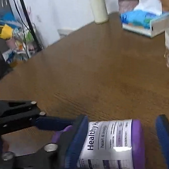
Estimate, in the real 3D scene, the distance from the surface at (59,95) to the surface at (10,113). Use mm. No need to be exact.
Answer:
Approx. 148 millimeters.
how about the surface at (97,11), is it farther than 350 millimeters from the camera
Answer:
Yep.
Of the surface at (150,97) and the surface at (9,80), is the latter farther from the camera?
Answer:
Yep.
Identify whichever of the surface at (52,167) and the surface at (10,113) lies farther from the camera.
Answer:
The surface at (10,113).
Relative to the camera, is the surface at (130,118) farther off than the surface at (59,95)?
Answer:
Nope.
